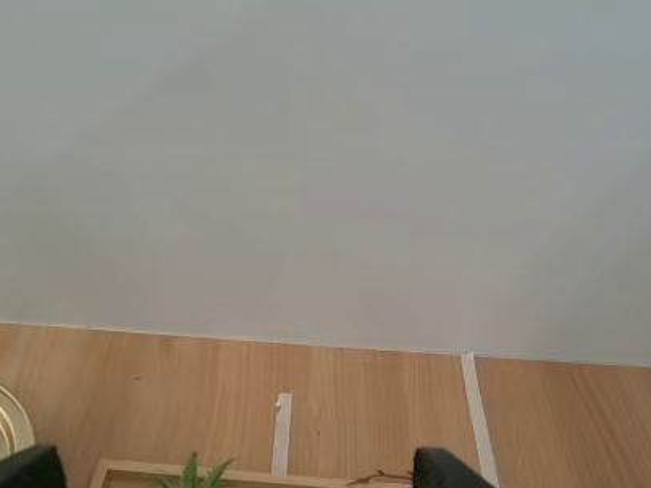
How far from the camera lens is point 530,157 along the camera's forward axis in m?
0.450

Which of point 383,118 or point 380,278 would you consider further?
point 380,278

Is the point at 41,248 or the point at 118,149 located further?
the point at 41,248

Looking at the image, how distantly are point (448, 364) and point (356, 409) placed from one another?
100 mm

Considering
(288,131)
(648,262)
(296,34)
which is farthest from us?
(648,262)

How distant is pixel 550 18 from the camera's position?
0.392 meters

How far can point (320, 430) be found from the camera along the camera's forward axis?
492 millimetres

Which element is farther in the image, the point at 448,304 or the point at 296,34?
the point at 448,304

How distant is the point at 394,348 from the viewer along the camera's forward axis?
22.31 inches

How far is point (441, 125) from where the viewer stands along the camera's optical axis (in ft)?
1.433

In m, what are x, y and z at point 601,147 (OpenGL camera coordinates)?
(0.192, 0.066, -0.445)

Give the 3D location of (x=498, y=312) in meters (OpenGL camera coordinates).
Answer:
(0.148, -0.060, -0.538)

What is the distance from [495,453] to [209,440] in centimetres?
22.6

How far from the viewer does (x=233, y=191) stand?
473 mm

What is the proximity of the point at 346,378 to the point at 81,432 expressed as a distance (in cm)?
22.1

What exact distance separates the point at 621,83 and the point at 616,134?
0.038m

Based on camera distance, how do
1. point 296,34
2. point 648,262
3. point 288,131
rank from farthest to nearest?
point 648,262
point 288,131
point 296,34

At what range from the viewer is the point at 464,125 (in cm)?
43.7

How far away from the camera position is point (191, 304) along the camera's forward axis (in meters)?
0.543

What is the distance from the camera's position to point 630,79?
0.415 metres

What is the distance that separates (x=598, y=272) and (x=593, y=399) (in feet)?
0.373

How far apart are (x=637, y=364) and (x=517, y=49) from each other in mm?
331

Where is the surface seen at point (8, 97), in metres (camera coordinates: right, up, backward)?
(-0.216, 0.100, -0.431)
